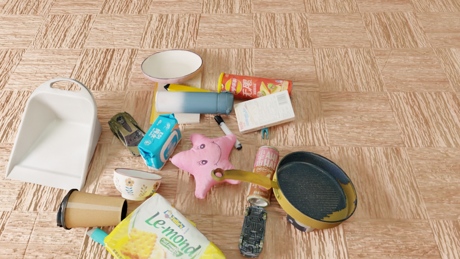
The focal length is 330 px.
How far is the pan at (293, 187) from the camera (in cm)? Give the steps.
Edge pixels: (211, 171), (356, 205)
True span parallel to the image plane ≈ 33.0 cm
Span in pixels = √((356 - 211)² + (205 - 171)²) = 149 px
Distance = focal length × true span / span in pixels = 330 × 33.0 / 149 = 73.1 cm
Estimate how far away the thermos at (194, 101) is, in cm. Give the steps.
Edge pixels: (154, 100), (233, 102)
True span parallel to the image plane ≈ 22.5 cm
Span in pixels = √((233 - 154)² + (102 - 100)²) = 79 px
Distance = focal length × true span / span in pixels = 330 × 22.5 / 79 = 94.0 cm
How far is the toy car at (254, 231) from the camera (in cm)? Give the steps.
Edge pixels: (255, 206), (249, 257)
True span parallel to the image plane ≈ 11.8 cm
Span in pixels = √((255 - 249)² + (257 - 206)²) = 51 px
Distance = focal length × true span / span in pixels = 330 × 11.8 / 51 = 76.4 cm
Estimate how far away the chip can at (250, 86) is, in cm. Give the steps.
Edge pixels: (217, 84), (291, 92)
True span parallel to the image plane ≈ 22.0 cm
Span in pixels = √((291 - 217)² + (92 - 84)²) = 74 px
Distance = focal length × true span / span in pixels = 330 × 22.0 / 74 = 98.1 cm
